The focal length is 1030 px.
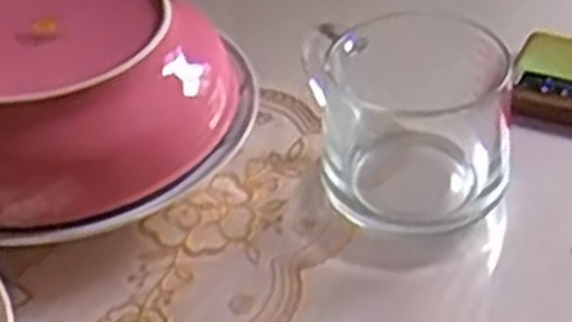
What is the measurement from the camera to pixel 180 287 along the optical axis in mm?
484

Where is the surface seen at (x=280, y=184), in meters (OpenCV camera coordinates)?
(-0.003, 0.013, 0.543)

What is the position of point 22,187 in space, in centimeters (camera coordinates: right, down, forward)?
(-12.0, 1.2, 48.6)

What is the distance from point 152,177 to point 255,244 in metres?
0.059

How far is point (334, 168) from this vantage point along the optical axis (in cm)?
50.4

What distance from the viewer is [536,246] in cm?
49.6

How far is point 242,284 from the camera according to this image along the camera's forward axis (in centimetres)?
48.7

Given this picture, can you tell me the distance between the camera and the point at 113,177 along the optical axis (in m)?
0.500

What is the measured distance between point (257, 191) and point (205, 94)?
57 millimetres

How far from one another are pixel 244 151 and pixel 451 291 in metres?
0.151

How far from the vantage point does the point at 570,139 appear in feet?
1.821

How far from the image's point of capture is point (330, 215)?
51.6 centimetres

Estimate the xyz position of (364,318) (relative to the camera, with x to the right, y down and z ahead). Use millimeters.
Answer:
(35, 71, 462)

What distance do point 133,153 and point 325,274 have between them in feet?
0.365

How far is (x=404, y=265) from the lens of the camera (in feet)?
1.591

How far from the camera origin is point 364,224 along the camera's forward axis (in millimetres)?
501

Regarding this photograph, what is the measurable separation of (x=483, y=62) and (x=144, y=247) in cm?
18.9

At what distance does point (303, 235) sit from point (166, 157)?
0.078 m
